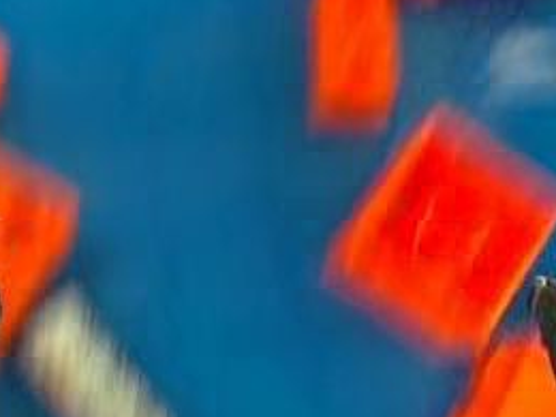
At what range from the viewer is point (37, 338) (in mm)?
155

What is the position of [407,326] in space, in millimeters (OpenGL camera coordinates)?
(25, -24, -175)

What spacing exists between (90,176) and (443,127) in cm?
7.5

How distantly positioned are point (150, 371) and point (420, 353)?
5.4cm

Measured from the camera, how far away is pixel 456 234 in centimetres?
17.8

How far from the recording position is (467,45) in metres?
0.192

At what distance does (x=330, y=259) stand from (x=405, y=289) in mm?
16

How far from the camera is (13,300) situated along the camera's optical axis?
154mm

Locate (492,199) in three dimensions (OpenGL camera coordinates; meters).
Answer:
(0.043, 0.001, -0.182)

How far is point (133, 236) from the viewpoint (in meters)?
0.168

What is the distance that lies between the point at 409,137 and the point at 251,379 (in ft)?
0.201

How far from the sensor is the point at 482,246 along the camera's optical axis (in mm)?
178

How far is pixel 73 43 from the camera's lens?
0.580 feet

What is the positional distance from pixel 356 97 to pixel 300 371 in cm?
5.9

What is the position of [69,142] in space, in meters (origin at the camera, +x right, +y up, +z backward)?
(-0.043, 0.014, -0.170)

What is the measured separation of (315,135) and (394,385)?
0.054m

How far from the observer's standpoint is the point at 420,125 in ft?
0.615

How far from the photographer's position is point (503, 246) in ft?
0.588
